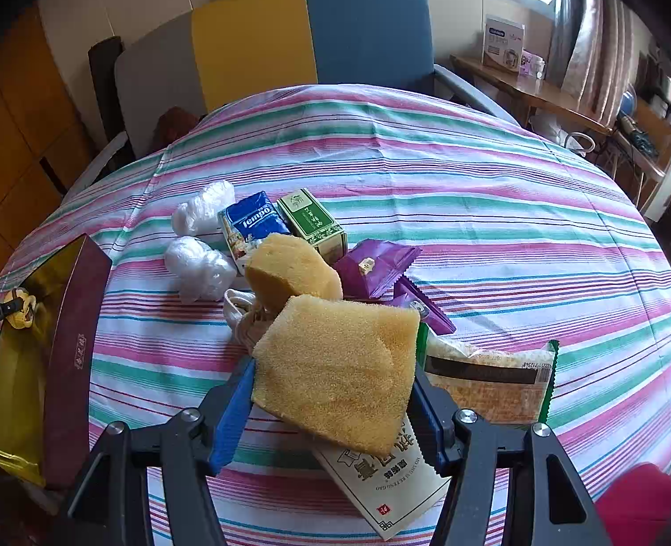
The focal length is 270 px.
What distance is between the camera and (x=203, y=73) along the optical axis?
2.071ft

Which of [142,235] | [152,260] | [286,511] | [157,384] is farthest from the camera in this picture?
[142,235]

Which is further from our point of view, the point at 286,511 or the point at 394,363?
the point at 286,511

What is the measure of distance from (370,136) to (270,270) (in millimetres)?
267

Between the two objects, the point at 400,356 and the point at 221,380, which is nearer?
the point at 400,356

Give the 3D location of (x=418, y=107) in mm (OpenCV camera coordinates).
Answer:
(127, -254, 350)

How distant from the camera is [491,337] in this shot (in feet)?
0.589

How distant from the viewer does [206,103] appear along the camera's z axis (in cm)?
70.9

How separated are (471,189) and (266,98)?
1.130ft

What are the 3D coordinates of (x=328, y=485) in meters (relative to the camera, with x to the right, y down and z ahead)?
(-0.003, 0.128, 0.129)

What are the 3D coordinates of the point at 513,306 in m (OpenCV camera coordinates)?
(0.150, 0.026, 0.193)

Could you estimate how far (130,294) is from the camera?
222 millimetres

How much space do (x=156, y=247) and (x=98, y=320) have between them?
107 millimetres

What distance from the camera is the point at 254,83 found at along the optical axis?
681 millimetres

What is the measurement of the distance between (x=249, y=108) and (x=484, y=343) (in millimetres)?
453

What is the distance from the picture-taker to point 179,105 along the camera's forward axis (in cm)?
69.6

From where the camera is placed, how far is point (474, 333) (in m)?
0.183

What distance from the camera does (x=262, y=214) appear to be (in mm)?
233

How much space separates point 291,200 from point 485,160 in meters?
0.272

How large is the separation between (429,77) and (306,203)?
784 millimetres

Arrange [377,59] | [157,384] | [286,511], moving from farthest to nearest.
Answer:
[377,59], [157,384], [286,511]

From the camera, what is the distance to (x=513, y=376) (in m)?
0.130

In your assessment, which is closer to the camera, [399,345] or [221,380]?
[399,345]
